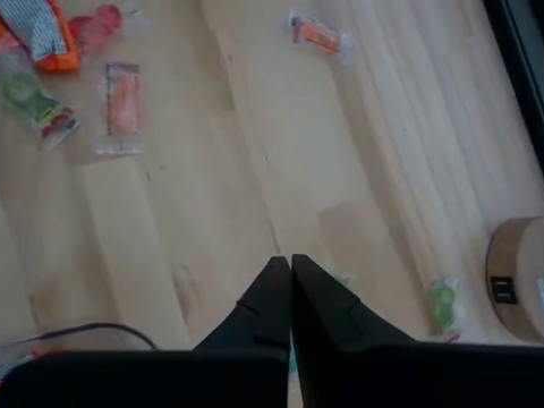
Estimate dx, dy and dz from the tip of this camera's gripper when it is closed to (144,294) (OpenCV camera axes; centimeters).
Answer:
(-9.5, 4.6, 15.0)

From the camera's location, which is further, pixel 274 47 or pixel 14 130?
pixel 274 47

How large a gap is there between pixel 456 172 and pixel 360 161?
0.130 m

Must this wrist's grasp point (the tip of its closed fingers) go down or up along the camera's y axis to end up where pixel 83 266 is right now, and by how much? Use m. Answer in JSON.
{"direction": "down", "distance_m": 0.025}

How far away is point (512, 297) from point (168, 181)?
36.1 cm

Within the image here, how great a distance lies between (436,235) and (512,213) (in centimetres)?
12.9

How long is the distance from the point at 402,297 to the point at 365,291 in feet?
0.145

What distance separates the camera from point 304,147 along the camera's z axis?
0.339 m

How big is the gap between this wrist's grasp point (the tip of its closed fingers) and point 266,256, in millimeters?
198

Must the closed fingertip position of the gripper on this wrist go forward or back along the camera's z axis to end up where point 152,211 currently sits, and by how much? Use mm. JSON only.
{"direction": "forward", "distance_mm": 162}

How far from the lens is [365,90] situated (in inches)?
15.08

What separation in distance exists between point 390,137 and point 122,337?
1.013ft

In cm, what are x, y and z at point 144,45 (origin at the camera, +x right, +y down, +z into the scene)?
(-10.3, -12.7, 28.9)

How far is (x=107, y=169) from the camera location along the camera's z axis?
26.2 cm

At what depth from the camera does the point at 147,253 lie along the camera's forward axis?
265 millimetres

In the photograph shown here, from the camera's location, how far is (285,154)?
329 millimetres

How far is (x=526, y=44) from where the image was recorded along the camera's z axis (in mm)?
482

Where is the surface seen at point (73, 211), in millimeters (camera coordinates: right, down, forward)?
(-139, 5, 248)

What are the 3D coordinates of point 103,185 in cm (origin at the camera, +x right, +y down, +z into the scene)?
(-12.2, -1.4, 25.9)

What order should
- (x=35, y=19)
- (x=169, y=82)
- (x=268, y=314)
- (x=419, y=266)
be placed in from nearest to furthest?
(x=268, y=314)
(x=35, y=19)
(x=169, y=82)
(x=419, y=266)

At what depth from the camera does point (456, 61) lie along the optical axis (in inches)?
17.81

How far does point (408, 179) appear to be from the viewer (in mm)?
389

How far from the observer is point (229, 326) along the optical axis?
0.065m

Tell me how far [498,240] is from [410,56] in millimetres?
225

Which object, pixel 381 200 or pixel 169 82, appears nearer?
pixel 169 82

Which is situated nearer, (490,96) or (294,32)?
(294,32)

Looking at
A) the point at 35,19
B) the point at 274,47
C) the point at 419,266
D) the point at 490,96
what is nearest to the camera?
the point at 35,19
